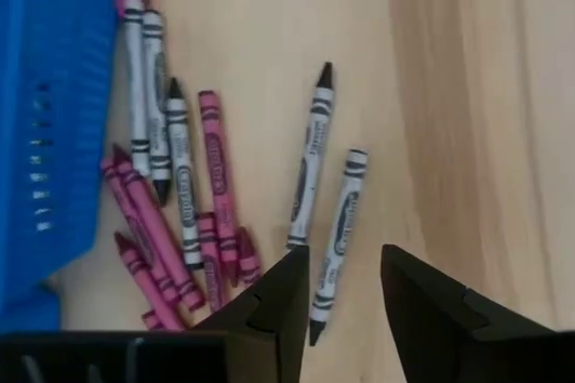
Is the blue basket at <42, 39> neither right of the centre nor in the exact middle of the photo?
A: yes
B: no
A
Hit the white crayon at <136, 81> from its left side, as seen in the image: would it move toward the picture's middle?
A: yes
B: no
A
